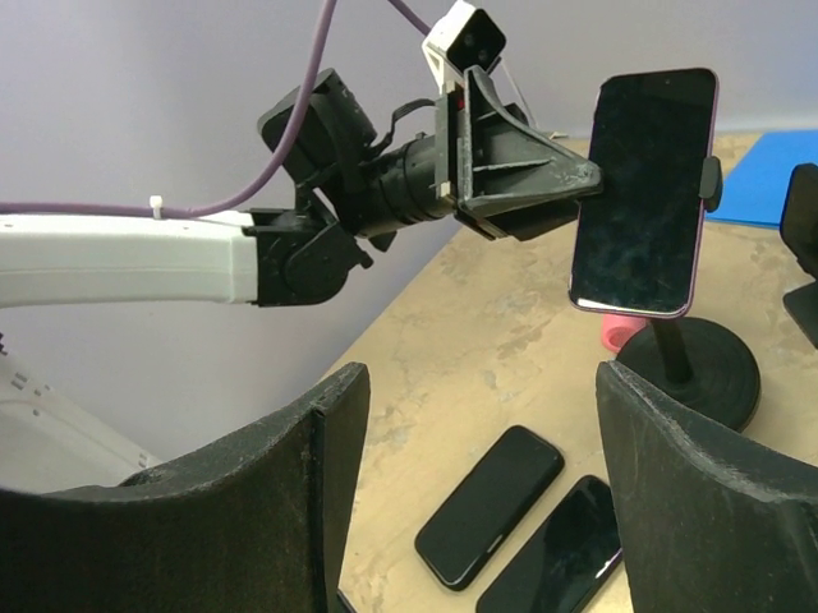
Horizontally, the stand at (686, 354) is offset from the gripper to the right.
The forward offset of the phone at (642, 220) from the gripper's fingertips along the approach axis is 15.3 centimetres.
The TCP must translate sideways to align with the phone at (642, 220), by 8.7 centimetres right.
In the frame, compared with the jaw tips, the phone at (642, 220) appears higher.
